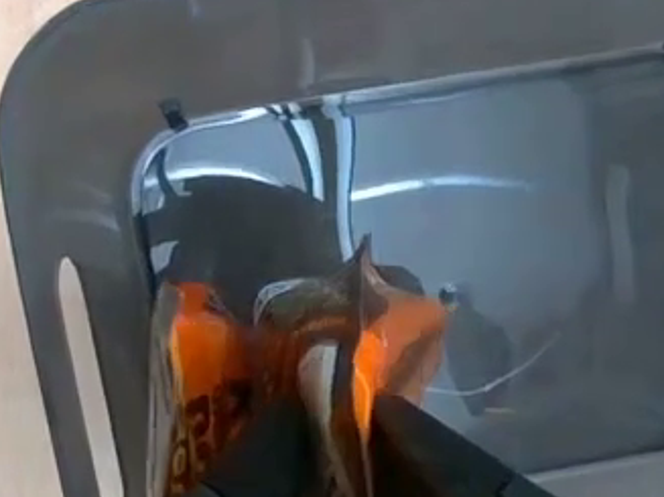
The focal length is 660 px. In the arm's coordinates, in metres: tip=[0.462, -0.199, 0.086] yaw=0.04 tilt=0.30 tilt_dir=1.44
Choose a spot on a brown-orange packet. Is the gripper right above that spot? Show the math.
Brown-orange packet: at (281, 378)
Going straight down, the gripper lands at: (324, 419)
Offset right in the picture ~ -0.008 m
Offset up in the picture ~ 0.007 m
Picture right, in the arm's axes = (cos(yaw), sin(yaw)) = (cos(0.04), sin(0.04)) = (0.999, 0.040)
Picture up, in the arm's axes = (-sin(yaw), cos(yaw)) = (-0.040, 0.999)
Move = offset right * picture right + offset up * picture up = -0.008 * (0.999, 0.040) + 0.007 * (-0.040, 0.999) = (-0.008, 0.007) m
Target = tip + move = (0.462, -0.199) + (-0.008, 0.007) = (0.454, -0.192) m
Length of the move = sqrt((-0.008)**2 + 0.007**2) = 0.011 m
Lined up (within 0.02 m)? 0.011 < 0.02, so yes
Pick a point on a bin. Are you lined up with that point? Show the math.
Bin: at (524, 207)
Going straight down, the gripper lands at: (324, 419)
Offset right in the picture ~ 0.072 m
Offset up in the picture ~ 0.042 m
Picture right, in the arm's axes = (cos(yaw), sin(yaw)) = (cos(0.04), sin(0.04)) = (0.999, 0.040)
Picture up, in the arm's axes = (-sin(yaw), cos(yaw)) = (-0.040, 0.999)
Move = offset right * picture right + offset up * picture up = 0.072 * (0.999, 0.040) + 0.042 * (-0.040, 0.999) = (0.070, 0.045) m
Target = tip + move = (0.462, -0.199) + (0.070, 0.045) = (0.532, -0.154) m
Length of the move = sqrt(0.070**2 + 0.045**2) = 0.083 m
Lined up (within 0.02 m)? 0.083 >= 0.02, so no
